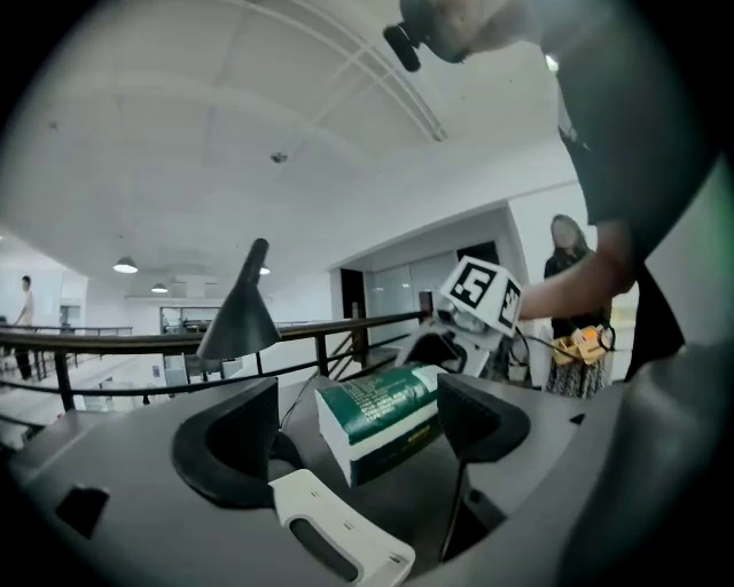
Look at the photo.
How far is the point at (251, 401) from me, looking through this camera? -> Approx. 0.071 m
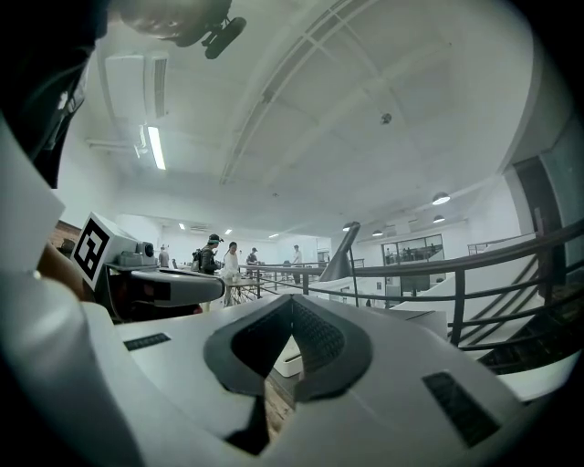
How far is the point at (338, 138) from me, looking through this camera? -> Approx. 2.590 m
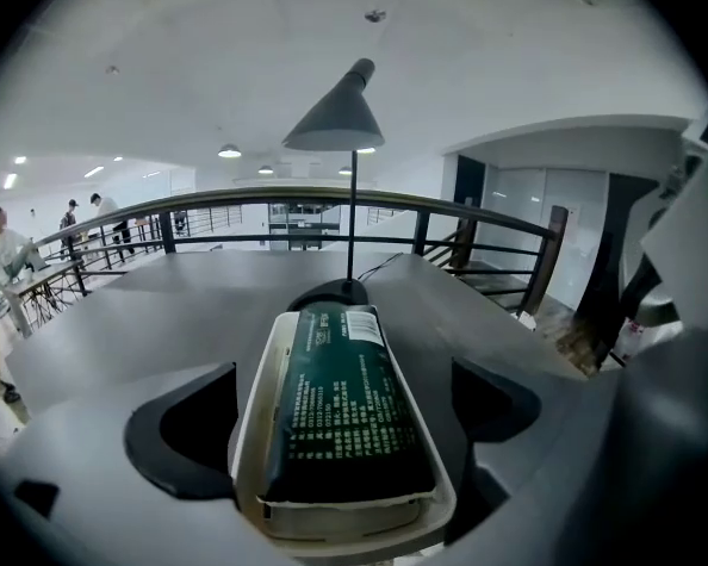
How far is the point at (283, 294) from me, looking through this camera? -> Approx. 0.387 m
